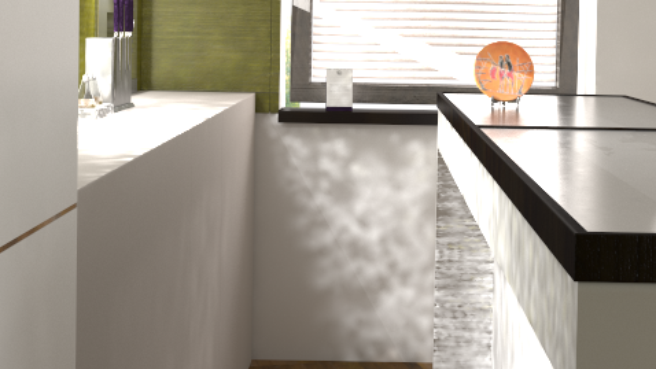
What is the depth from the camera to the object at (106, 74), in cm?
379.1
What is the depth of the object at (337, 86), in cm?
491.5
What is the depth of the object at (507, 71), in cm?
359.6
